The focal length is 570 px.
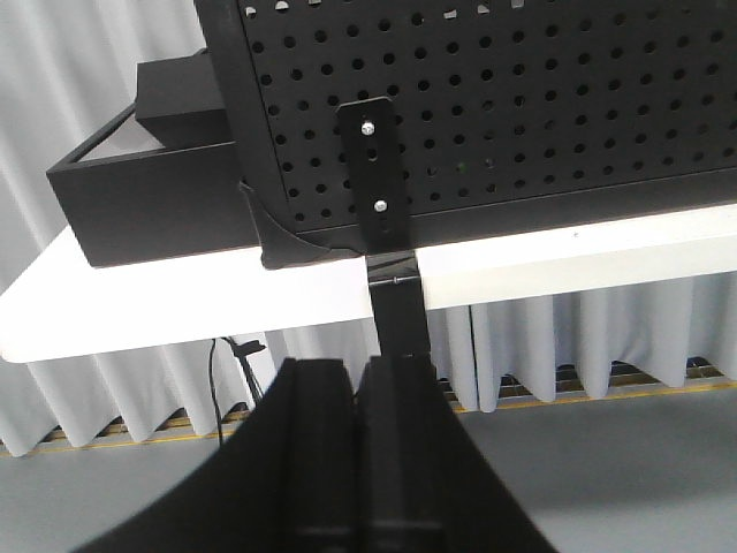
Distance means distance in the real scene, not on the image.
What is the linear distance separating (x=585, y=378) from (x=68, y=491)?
4.000 ft

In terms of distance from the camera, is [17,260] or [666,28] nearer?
[666,28]

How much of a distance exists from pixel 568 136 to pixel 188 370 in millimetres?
1162

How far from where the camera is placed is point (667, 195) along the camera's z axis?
1.067 ft

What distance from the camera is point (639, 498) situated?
1089 mm

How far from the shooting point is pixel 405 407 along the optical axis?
91mm

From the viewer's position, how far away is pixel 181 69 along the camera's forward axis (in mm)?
363

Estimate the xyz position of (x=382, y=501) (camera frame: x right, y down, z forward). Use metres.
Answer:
(0.004, 0.032, 0.072)

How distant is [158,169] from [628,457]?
1.164 m

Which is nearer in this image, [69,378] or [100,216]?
[100,216]

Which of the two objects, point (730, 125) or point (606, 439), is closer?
point (730, 125)

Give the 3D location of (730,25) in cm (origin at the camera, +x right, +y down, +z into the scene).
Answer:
(18.4, -11.1, 27.8)

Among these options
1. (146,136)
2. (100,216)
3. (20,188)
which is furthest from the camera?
(20,188)

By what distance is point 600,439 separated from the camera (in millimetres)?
1218

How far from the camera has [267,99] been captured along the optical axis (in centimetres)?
29.9

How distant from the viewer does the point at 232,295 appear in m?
0.342

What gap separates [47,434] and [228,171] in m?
1.416

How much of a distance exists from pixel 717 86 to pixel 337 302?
9.13 inches

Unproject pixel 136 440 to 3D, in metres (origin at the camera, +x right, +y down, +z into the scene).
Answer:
(-0.534, 0.462, 1.398)

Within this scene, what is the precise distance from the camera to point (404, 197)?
0.324 m

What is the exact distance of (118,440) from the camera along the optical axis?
4.677ft

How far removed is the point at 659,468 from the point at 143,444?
1165mm

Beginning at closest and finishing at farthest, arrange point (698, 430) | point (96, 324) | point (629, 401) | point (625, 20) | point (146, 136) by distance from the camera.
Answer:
1. point (625, 20)
2. point (96, 324)
3. point (146, 136)
4. point (698, 430)
5. point (629, 401)
